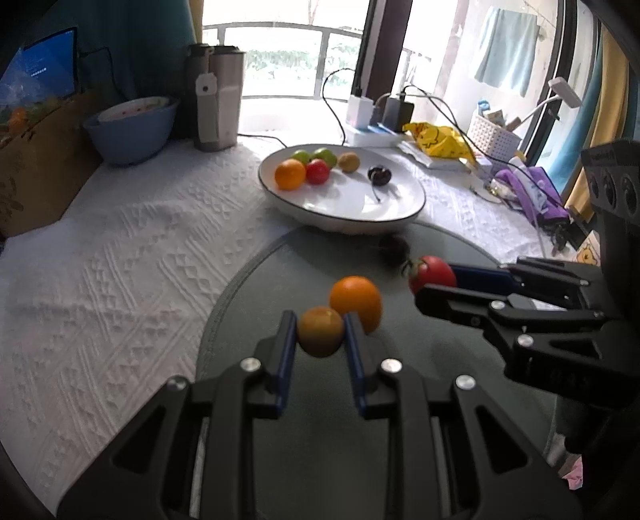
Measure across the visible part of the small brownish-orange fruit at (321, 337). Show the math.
True size ≈ 2.5 cm
Opposite edges: (321, 306), (321, 358)
Size in pixels = 358 - 306 = 52 px
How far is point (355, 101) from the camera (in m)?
0.36
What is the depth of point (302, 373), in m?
0.13
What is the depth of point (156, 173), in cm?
25.7
